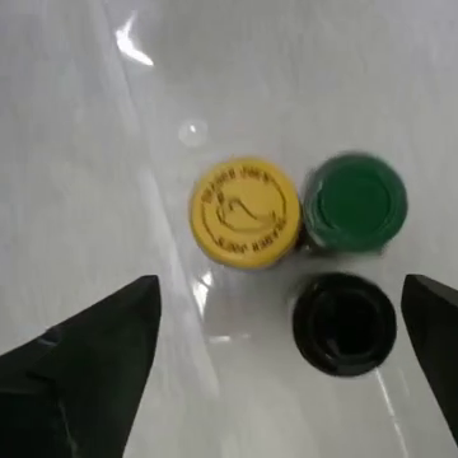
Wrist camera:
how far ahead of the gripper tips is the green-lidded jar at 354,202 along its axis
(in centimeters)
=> 7.7
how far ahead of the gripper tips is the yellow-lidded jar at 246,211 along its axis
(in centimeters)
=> 7.7
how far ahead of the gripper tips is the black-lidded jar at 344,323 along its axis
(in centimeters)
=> 6.0
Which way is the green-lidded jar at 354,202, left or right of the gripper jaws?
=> right
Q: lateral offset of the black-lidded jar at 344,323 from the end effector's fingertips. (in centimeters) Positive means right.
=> 3.0
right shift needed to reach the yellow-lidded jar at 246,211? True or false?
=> false
